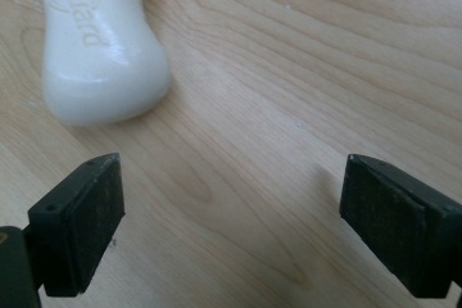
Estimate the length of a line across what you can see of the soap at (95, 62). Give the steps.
Real span ≈ 4.6 cm
Endpoints: (42, 62), (167, 62)
Apparent span = 167 − 42 = 125 px
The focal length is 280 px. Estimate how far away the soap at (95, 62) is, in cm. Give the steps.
Distance from the camera = focal length × real span ÷ apparent span = 280 × 4.6 ÷ 125 = 10.3 cm
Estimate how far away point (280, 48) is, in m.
0.122
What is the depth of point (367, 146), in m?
0.110
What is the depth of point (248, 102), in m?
0.119
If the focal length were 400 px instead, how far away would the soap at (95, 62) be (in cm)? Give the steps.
Distance from the camera = focal length × real span ÷ apparent span = 400 × 4.6 ÷ 125 = 14.7 cm
